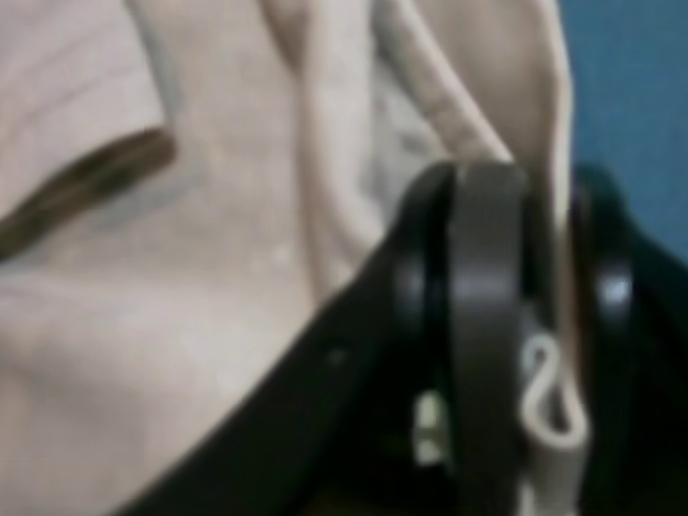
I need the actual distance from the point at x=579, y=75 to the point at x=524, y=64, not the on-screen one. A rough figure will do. 0.01 metres
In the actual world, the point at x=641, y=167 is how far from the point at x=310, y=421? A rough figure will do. 0.07 metres
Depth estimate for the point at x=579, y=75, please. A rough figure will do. 0.12 metres
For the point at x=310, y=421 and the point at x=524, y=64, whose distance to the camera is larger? the point at x=524, y=64
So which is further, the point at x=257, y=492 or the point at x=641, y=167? the point at x=641, y=167
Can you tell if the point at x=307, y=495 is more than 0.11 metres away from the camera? no
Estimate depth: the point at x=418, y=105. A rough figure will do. 0.12 metres
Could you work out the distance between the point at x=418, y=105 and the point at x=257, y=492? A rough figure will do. 0.07 metres
